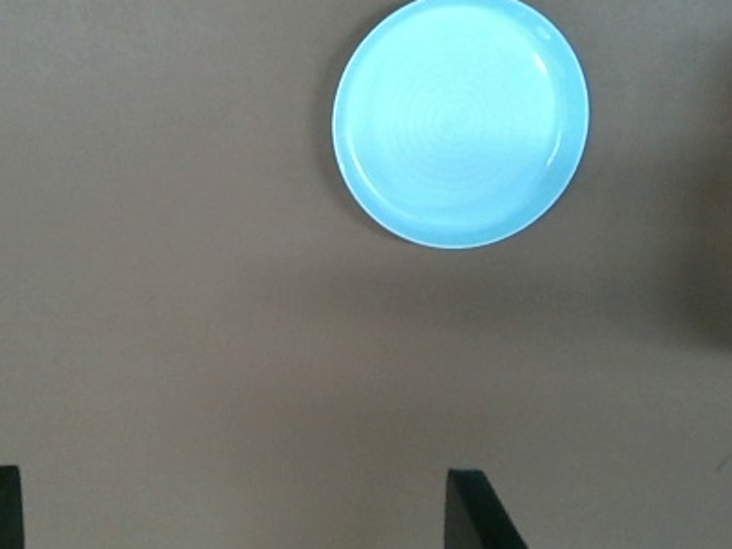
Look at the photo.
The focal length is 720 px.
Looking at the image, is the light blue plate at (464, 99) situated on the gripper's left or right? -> right
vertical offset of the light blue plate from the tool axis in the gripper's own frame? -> 132 millimeters up
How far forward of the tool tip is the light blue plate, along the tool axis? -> around 381 millimeters
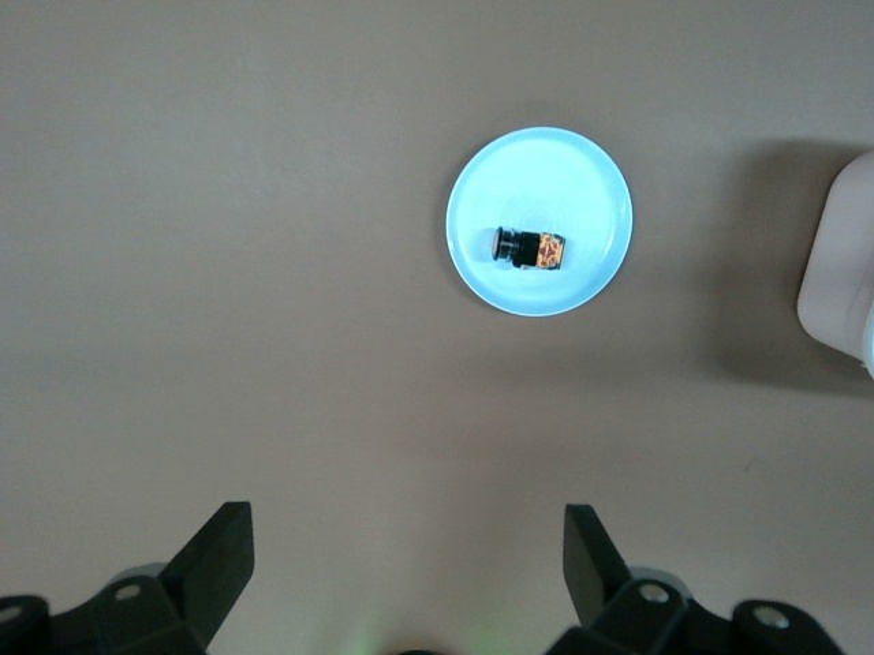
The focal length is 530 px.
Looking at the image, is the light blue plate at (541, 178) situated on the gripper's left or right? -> right
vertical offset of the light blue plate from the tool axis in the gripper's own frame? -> 186 millimeters up
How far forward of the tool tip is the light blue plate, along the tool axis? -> around 387 millimeters
